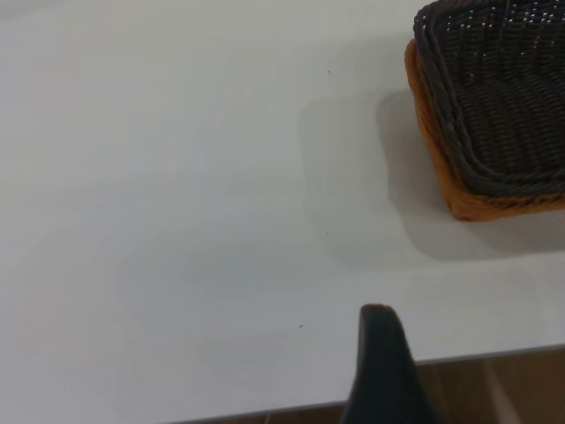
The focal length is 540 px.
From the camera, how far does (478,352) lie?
46.9cm

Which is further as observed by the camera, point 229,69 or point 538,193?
point 229,69

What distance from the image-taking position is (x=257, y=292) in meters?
0.49

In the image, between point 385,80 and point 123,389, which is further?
point 385,80

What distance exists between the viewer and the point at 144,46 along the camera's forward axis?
0.61 metres

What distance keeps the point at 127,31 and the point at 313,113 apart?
238 millimetres

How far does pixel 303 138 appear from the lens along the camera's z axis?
1.857 feet

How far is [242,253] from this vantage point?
0.50 m

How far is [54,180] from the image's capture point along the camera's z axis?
529mm

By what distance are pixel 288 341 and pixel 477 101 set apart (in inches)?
11.87

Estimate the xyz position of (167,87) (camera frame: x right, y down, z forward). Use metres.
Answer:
(-0.131, -0.142, 0.588)

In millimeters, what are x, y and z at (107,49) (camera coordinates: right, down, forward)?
(-202, -189, 609)

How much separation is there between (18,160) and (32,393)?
0.755 ft

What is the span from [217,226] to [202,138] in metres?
0.10

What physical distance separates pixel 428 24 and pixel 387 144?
0.13m

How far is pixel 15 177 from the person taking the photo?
53.0cm

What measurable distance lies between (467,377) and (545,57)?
32.4 cm

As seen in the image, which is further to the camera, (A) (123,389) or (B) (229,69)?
(B) (229,69)

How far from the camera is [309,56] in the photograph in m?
0.62

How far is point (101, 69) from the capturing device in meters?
0.60

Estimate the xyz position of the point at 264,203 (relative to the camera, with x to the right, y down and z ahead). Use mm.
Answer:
(-24, -15, 528)
